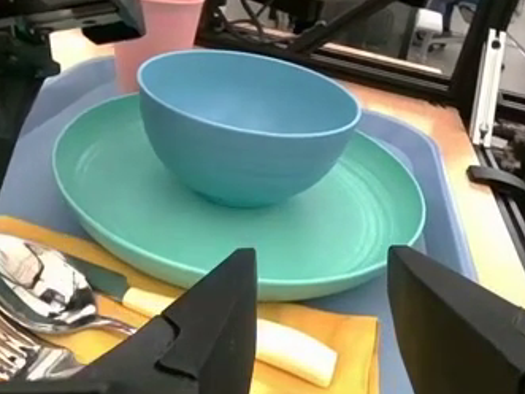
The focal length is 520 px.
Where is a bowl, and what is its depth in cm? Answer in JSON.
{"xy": [232, 102], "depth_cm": 40.7}
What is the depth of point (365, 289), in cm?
31.4
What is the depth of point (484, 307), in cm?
7.6
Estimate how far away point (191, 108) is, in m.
0.387
